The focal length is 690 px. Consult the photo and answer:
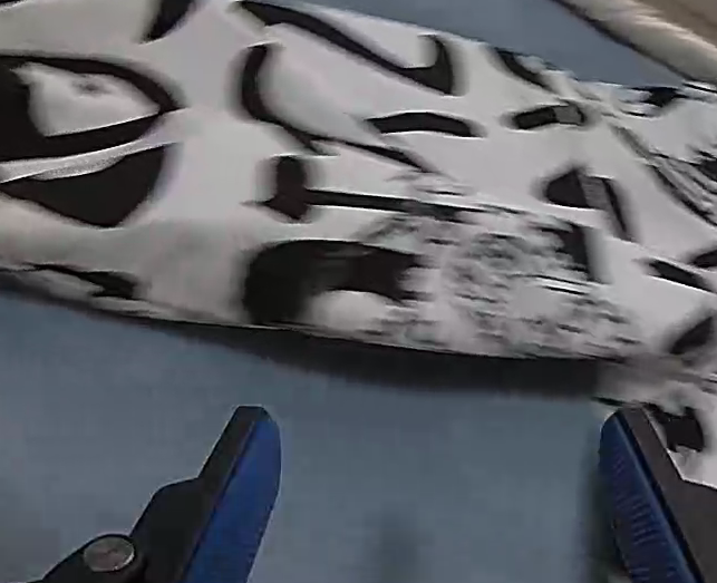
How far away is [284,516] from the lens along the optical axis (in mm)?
194

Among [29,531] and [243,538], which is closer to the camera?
[243,538]

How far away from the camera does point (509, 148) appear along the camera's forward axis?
298 millimetres

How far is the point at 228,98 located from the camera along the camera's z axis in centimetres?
27.6

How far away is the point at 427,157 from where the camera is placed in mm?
282

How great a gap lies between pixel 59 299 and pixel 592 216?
0.22m

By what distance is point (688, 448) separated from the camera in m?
0.23

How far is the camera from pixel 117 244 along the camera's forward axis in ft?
0.65

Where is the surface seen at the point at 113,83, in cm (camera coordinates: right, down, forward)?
(-10.3, -8.4, 26.0)

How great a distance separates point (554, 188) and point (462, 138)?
0.05 meters

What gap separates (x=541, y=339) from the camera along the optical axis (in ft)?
0.67

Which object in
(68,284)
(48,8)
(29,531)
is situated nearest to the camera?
(29,531)

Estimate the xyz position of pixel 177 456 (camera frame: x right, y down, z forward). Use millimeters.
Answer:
(-54, 49, 195)

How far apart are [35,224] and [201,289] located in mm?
58

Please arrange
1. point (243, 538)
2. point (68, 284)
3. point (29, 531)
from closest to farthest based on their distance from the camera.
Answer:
point (243, 538), point (29, 531), point (68, 284)

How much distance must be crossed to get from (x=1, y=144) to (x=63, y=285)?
62mm

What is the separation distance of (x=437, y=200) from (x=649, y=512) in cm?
14.9

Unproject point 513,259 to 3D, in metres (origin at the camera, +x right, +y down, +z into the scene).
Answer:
(0.049, -0.010, 0.210)

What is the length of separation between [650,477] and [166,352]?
160 millimetres

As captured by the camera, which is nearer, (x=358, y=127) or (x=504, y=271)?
(x=504, y=271)

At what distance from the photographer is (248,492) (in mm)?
100

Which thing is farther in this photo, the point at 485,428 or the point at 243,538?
the point at 485,428

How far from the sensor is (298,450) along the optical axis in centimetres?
20.6
